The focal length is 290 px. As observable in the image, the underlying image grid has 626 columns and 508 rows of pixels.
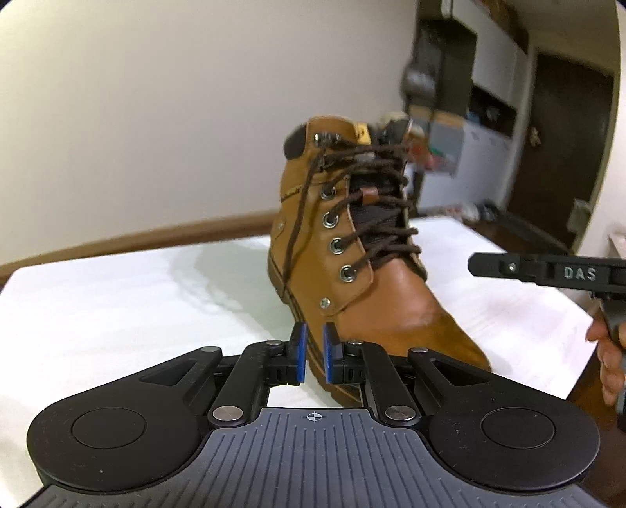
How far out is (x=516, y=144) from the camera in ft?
9.651

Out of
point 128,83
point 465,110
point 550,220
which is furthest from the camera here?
point 550,220

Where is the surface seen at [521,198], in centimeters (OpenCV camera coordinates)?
(280.8, -80.3, 312.9)

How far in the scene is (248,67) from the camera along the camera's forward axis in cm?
155.4

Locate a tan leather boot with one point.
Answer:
(391, 297)

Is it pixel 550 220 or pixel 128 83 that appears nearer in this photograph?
pixel 128 83

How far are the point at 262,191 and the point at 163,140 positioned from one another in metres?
0.835

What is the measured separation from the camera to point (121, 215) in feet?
5.385

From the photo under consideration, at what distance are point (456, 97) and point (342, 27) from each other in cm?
129.9

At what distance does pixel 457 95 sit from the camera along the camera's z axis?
2.215 metres

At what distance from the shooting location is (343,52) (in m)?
1.789

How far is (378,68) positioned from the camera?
200.4cm

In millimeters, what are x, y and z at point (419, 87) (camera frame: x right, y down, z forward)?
(948, -1498, 2136)

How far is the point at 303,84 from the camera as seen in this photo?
1813mm

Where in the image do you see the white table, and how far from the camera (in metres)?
(117, 313), 0.289 metres

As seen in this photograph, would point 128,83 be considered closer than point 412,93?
Yes

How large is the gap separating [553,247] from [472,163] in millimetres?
1539

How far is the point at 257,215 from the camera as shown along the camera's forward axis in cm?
220.4

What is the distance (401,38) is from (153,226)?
2518 mm
